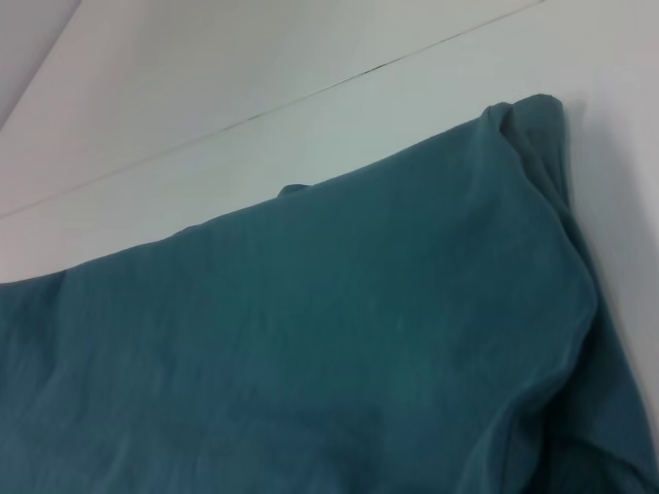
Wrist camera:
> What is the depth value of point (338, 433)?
Around 26.6 cm.
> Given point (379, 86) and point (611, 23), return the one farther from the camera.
It's point (379, 86).
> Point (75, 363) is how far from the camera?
Somewhere near 42.6 cm.
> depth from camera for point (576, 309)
Looks like 23.4 cm.
